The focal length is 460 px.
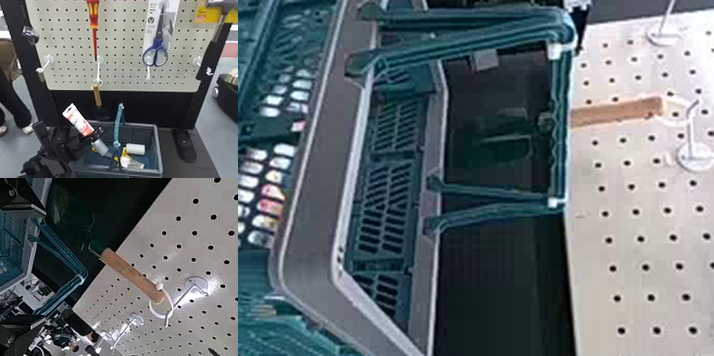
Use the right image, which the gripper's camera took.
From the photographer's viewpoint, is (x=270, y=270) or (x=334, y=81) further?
(x=334, y=81)

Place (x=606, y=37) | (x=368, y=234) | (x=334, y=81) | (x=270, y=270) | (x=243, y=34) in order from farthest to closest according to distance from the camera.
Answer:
(x=606, y=37) → (x=368, y=234) → (x=243, y=34) → (x=334, y=81) → (x=270, y=270)

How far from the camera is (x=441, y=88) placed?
46.2cm

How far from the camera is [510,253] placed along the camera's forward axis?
0.489 metres

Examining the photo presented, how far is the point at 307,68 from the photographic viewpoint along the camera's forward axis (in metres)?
0.291

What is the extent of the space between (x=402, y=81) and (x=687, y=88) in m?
0.325

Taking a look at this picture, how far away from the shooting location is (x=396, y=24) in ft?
0.939

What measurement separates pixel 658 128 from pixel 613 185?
0.303ft

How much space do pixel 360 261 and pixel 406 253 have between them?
4.1 cm

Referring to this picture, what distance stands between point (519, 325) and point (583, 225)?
117 millimetres

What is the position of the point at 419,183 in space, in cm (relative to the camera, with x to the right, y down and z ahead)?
(-5.2, 0.5, 41.4)

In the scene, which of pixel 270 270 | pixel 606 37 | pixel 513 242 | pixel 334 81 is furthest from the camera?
pixel 606 37

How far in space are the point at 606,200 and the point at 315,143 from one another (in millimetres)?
348

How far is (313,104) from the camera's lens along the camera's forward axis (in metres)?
0.215

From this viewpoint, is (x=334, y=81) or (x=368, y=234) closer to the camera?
(x=334, y=81)

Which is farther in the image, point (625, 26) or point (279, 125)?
point (625, 26)

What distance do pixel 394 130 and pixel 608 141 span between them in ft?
0.768

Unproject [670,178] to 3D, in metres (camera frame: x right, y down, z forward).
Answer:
(0.193, 0.002, 0.486)

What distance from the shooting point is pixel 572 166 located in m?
0.514

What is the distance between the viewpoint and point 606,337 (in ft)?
1.351

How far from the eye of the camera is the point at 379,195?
42.1cm

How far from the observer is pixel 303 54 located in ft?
0.989

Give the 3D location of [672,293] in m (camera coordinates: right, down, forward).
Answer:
(0.173, 0.104, 0.425)
